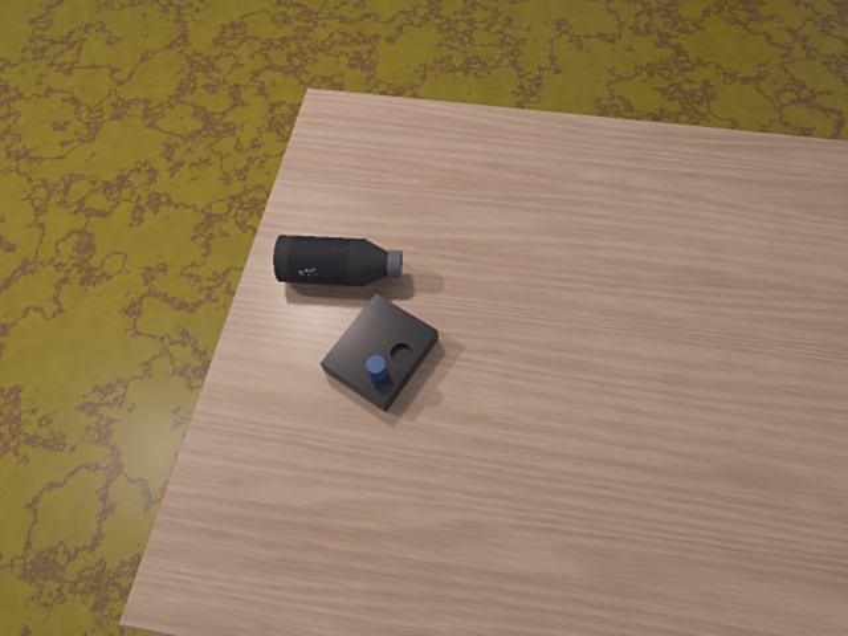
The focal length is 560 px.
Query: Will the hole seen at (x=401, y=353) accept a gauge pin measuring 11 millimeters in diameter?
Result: Yes.
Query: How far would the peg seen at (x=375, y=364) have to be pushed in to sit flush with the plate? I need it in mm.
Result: 23
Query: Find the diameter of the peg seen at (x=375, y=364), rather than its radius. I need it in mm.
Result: 18
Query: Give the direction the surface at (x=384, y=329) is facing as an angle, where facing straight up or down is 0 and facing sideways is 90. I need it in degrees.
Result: 0
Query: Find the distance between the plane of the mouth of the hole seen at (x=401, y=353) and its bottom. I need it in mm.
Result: 7
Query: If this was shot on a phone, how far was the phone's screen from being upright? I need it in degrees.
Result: 64
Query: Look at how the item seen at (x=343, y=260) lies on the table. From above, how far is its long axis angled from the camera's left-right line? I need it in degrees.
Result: 4
